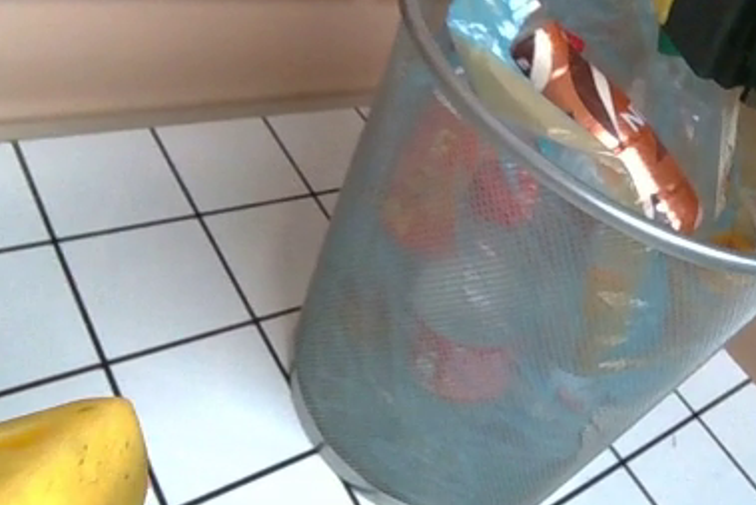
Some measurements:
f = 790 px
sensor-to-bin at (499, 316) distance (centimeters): 36
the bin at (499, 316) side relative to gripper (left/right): right
